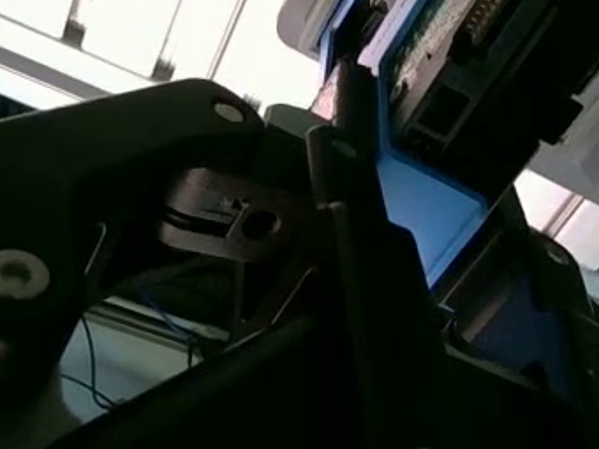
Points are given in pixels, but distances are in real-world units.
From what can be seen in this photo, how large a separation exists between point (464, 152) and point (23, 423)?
0.084m

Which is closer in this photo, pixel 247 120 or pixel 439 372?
pixel 439 372

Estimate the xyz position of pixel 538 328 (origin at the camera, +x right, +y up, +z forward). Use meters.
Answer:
(0.035, -0.015, 0.101)

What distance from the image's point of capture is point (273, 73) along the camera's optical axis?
0.989 ft

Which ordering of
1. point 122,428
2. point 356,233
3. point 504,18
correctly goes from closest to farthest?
point 122,428, point 356,233, point 504,18

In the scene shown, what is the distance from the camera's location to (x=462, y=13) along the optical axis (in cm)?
11.8

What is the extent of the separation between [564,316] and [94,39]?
0.254 metres

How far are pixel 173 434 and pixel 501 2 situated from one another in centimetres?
8.5

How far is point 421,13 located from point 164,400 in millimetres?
105

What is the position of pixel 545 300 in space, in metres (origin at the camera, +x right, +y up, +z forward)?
(0.038, -0.012, 0.105)

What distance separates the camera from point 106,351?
1342 mm

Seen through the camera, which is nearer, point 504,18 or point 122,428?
point 122,428

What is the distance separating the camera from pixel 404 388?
0.236ft

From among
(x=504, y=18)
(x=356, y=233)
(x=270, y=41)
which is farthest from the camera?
(x=270, y=41)

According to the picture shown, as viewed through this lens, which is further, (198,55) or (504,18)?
(198,55)

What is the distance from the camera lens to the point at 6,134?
8.7 centimetres

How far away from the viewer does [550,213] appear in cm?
33.0

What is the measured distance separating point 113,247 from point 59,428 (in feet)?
0.108

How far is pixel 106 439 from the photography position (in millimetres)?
64

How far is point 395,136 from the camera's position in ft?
0.419

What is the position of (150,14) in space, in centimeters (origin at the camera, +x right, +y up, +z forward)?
(-6.2, 8.7, 29.2)

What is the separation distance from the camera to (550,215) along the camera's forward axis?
1.086 ft

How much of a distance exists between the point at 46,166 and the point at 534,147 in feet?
0.263
